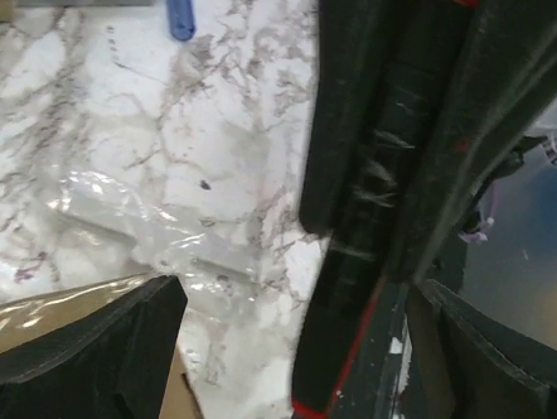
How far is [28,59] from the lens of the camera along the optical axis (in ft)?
1.25

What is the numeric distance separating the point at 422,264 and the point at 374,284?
0.049 feet

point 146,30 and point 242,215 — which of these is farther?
point 146,30

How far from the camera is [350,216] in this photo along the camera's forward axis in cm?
12.3

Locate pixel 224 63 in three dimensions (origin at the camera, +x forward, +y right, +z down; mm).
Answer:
(489, -51, -141)

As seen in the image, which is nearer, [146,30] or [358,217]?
[358,217]

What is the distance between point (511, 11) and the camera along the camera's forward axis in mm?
89

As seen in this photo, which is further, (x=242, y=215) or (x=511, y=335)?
(x=242, y=215)

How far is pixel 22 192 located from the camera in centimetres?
33.6

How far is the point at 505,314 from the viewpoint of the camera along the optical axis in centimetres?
55.2

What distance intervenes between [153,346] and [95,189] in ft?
0.86

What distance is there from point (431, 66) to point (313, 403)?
0.10 m

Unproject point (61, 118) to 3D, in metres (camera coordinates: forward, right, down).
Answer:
(0.374, -0.158, -0.066)

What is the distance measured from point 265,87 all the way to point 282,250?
176 mm

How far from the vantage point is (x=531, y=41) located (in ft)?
0.29

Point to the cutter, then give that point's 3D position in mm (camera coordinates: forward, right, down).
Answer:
(343, 298), at (130, 17, 24)

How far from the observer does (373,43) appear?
0.11m

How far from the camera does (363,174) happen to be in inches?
4.67

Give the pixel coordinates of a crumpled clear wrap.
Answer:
(160,235)
